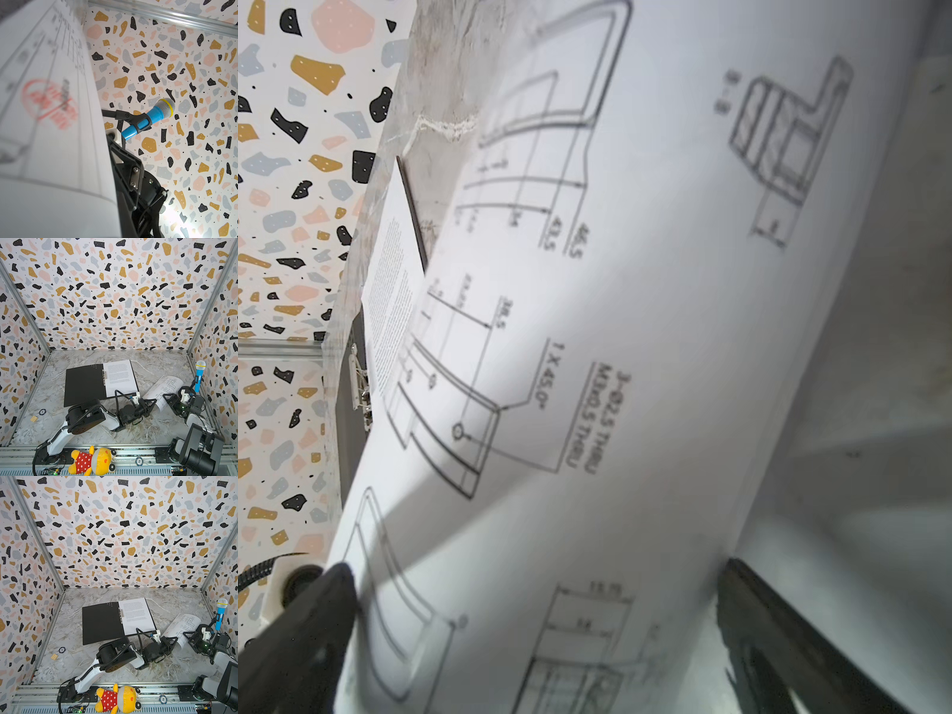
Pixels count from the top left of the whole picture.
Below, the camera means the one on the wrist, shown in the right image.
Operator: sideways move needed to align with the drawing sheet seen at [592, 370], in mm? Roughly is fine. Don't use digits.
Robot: eleven millimetres right
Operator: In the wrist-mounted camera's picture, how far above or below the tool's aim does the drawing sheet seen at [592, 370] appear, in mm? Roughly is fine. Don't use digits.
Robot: fifty-four millimetres up
